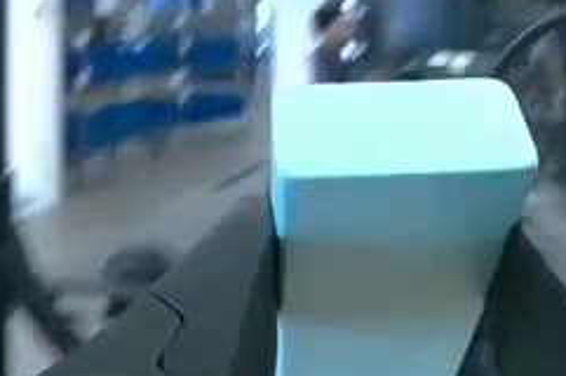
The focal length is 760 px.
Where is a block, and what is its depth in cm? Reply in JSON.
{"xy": [405, 156], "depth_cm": 8.4}
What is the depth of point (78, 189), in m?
4.619
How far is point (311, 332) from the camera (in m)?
0.104
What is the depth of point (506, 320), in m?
0.077
